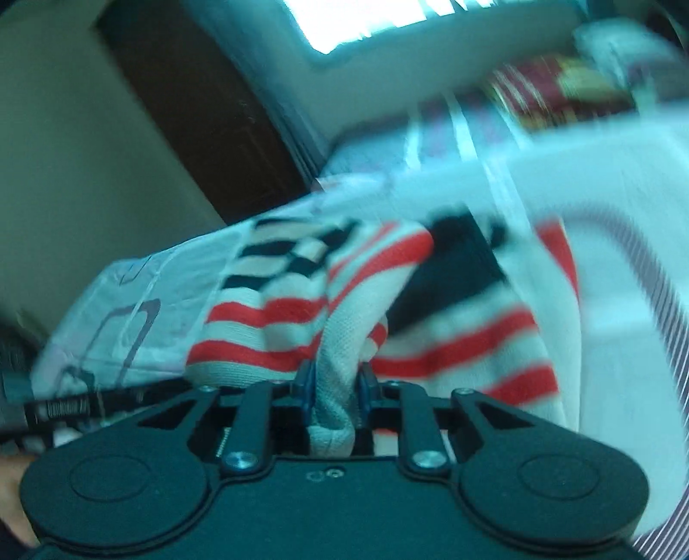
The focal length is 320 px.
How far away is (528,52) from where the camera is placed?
104.4 cm

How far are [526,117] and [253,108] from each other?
1505 mm

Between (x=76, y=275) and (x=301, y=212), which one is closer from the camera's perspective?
(x=301, y=212)

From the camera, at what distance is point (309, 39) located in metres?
1.341

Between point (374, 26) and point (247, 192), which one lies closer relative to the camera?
point (374, 26)

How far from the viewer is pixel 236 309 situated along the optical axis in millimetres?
179

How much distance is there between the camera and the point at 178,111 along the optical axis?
1.704 metres

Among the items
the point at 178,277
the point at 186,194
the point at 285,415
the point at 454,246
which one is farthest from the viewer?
the point at 186,194

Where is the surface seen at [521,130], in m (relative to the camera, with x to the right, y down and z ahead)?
(0.605, -0.534, 0.827)

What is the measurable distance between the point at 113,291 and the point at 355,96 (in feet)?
4.925

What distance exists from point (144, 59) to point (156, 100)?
0.340 metres

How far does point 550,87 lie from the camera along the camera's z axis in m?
0.732

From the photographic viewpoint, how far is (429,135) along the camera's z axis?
1.069 m

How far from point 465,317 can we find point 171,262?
1.728 ft

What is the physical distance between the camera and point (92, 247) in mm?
1467

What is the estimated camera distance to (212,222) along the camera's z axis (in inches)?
90.93

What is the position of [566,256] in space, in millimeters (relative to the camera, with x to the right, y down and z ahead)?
(146, -23, 165)

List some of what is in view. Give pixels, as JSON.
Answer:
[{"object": "striped sweater", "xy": [387, 310]}]
